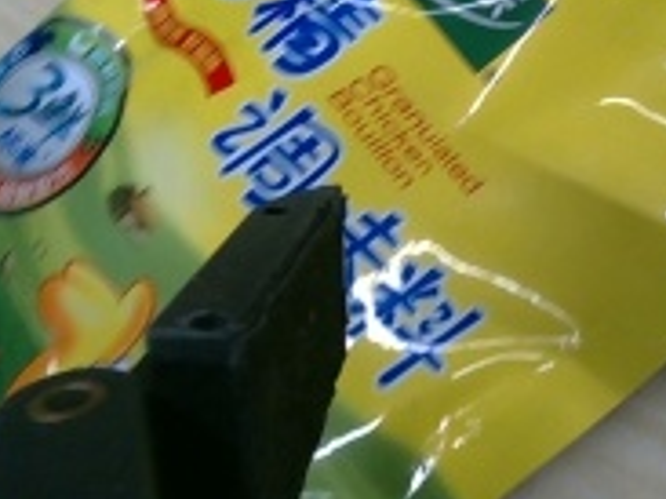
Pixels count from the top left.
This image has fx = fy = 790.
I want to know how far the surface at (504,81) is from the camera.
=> That's 13.9 centimetres.
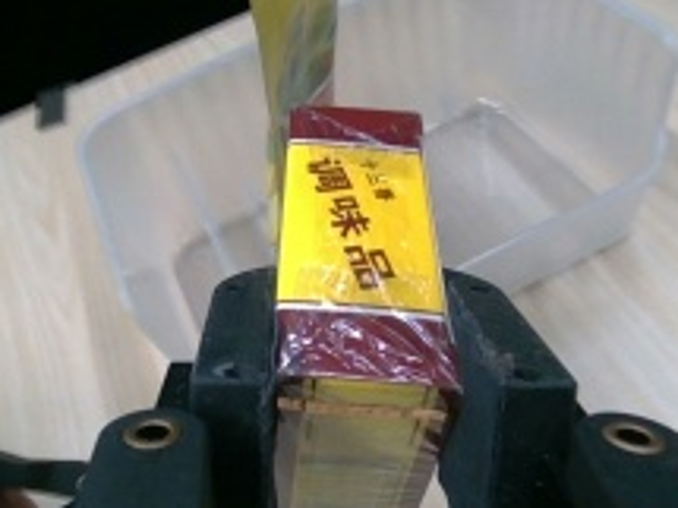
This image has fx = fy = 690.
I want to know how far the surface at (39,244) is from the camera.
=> That's 40.6 centimetres.
